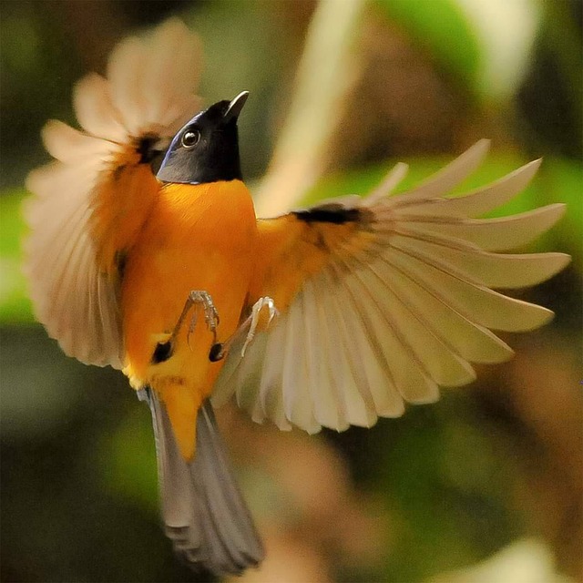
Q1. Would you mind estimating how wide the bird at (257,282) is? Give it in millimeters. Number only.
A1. 170

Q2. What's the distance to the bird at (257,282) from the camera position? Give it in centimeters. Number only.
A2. 39.1

